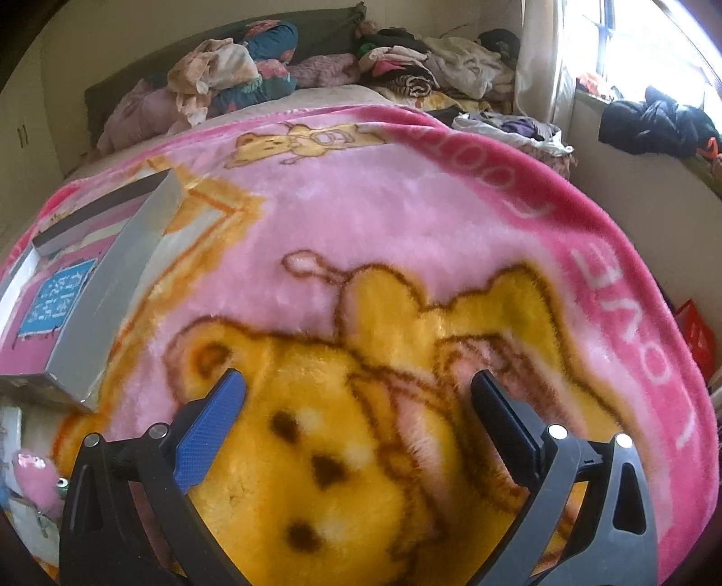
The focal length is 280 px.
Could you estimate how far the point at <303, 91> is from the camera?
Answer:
approximately 95.8 cm
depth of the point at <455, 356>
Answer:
approximately 10.9 cm
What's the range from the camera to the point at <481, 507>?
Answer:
approximately 6.7 cm
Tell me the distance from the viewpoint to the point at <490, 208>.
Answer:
approximately 18.1 cm
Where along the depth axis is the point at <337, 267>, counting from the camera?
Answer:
approximately 14.5 cm
